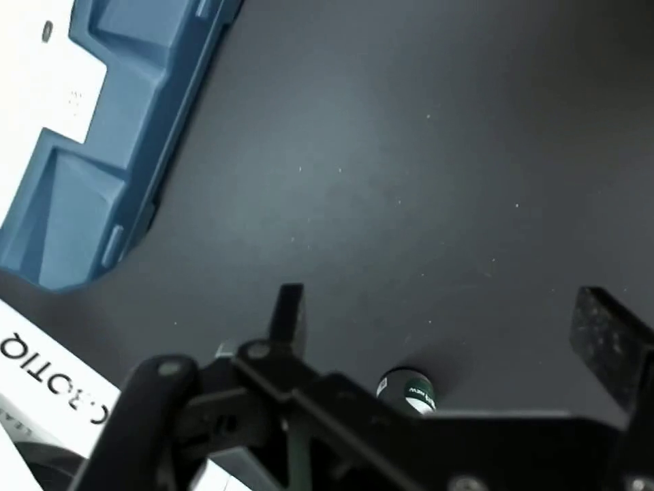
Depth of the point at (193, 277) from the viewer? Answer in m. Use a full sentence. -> Measured from the camera, the point at (193, 277) is 0.547 meters away.
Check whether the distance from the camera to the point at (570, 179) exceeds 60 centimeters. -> No
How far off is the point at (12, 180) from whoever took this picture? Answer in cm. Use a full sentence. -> The camera is separated from the point at (12, 180) by 42.9 centimeters.
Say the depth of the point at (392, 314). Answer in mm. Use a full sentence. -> From the viewpoint of this photo, the point at (392, 314) is 531 millimeters away.
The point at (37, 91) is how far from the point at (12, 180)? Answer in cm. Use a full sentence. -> The vector from the point at (12, 180) to the point at (37, 91) has a length of 8.3 centimeters.
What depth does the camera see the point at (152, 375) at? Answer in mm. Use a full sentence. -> From the lens, the point at (152, 375) is about 104 millimeters away.
